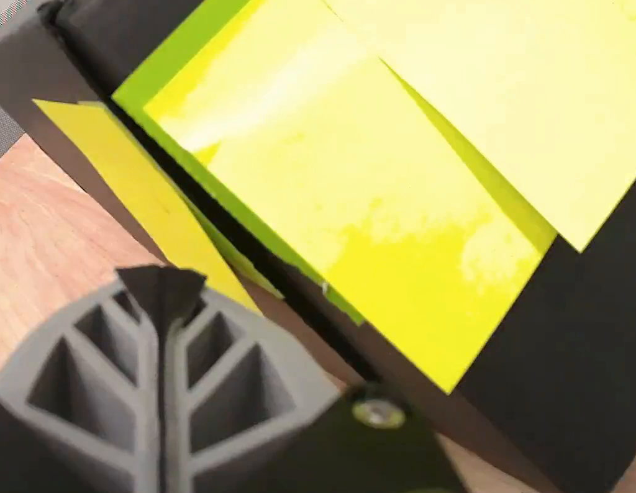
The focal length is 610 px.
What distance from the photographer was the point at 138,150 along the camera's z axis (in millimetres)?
113

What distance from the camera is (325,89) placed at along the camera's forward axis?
121mm

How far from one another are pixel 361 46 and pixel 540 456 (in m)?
0.092

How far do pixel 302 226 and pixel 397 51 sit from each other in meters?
0.041

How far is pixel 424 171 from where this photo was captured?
127 millimetres

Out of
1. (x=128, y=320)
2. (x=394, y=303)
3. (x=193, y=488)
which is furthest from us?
(x=394, y=303)

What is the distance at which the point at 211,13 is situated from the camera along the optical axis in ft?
0.360

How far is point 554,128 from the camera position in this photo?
133 millimetres

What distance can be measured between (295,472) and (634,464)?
11.4 centimetres

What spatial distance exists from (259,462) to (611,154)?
0.333 feet

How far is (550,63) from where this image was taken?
13.3cm

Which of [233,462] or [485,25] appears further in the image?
[485,25]

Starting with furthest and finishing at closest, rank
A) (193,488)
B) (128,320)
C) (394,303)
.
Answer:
(394,303), (128,320), (193,488)

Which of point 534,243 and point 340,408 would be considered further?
point 534,243

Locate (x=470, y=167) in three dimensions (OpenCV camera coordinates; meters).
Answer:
(0.031, -0.015, 0.128)

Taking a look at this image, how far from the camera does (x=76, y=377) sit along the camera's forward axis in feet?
0.300

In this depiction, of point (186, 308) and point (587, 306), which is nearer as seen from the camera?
point (186, 308)

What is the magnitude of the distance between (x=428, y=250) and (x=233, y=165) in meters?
0.041

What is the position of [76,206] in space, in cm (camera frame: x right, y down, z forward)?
(-19.6, -2.7, 48.0)

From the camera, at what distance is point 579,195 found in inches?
5.26

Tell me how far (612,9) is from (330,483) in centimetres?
12.3

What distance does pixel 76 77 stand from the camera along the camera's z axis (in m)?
0.107

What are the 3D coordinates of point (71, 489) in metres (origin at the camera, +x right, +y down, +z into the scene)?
(-0.026, 0.028, 0.066)
